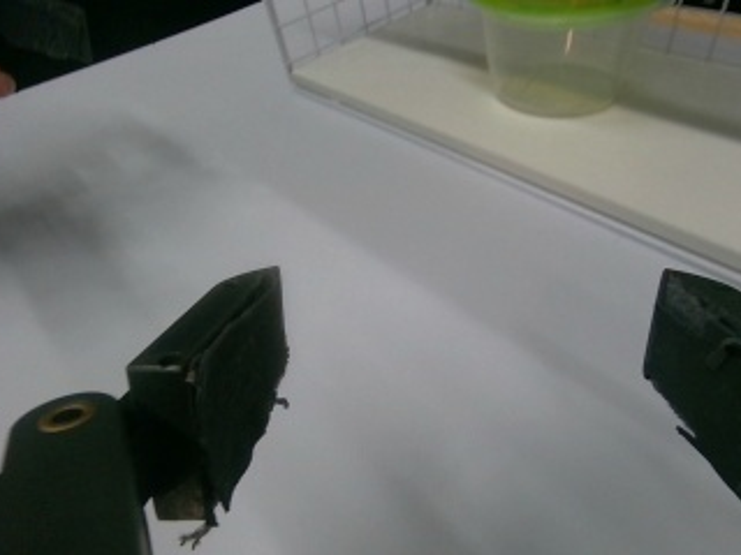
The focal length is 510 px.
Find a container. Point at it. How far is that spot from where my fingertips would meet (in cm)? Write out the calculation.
Where the fingertips would meet: at (455, 306), depth: about 11.2 cm
Container: at (559, 40), depth: about 24.6 cm
Forward = object depth - fingertip depth = 24.6 - 11.2 = 13.4 cm
Right of the fingertips: about 6.1 cm
Down from the fingertips: about -12.3 cm
Straight-line distance = sqrt(forward^2 + right^2 + down^2) = sqrt(13.4^2 + 6.1^2 + (-12.3)^2) = 19.2 cm
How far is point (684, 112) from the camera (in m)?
0.275
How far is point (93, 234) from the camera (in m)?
0.283
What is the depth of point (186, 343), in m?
0.067
